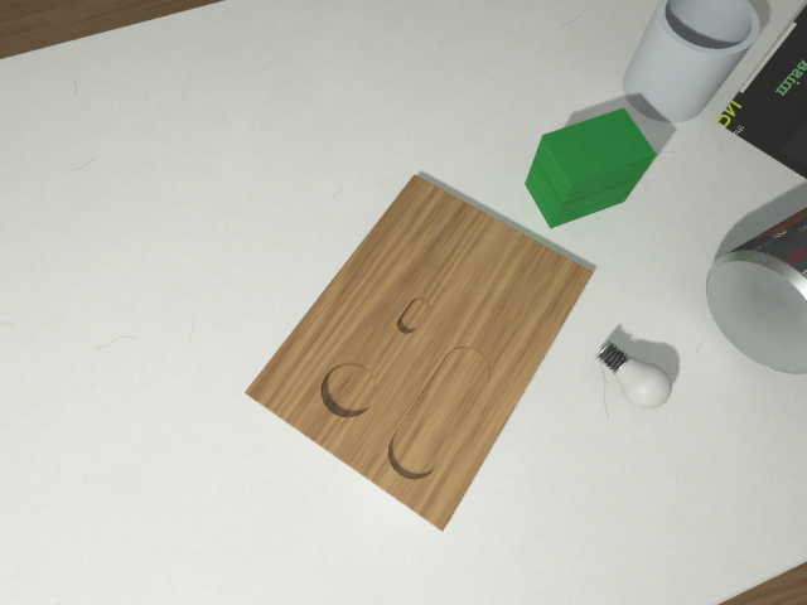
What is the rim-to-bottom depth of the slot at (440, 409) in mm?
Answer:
4 mm
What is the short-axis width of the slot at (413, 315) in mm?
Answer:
11 mm
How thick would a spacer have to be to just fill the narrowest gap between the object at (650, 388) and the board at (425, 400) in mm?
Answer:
24 mm
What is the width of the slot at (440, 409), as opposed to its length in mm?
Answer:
28 mm
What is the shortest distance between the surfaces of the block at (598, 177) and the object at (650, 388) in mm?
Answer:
84 mm
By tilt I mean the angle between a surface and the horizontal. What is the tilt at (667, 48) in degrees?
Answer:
90 degrees
